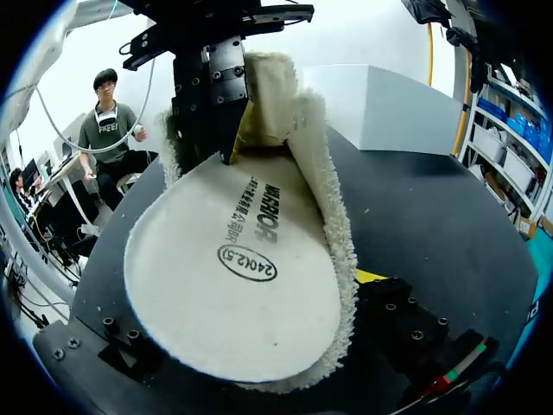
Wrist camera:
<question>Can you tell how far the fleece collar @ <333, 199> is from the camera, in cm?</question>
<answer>7.9</answer>
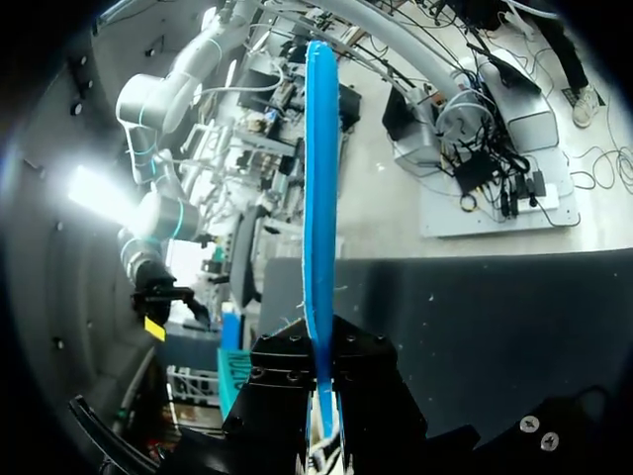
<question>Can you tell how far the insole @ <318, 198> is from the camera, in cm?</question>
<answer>6.5</answer>
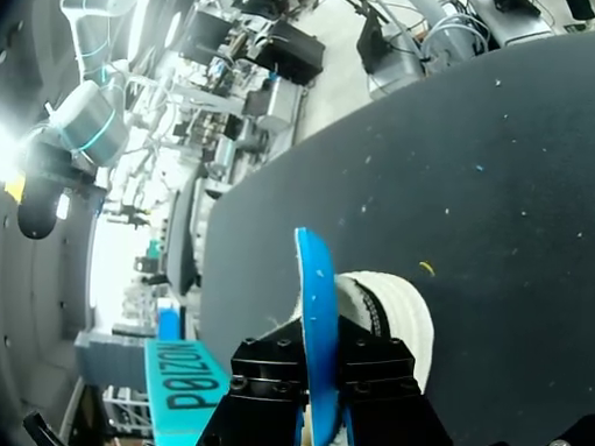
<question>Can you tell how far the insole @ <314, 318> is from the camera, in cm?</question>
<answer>8.6</answer>
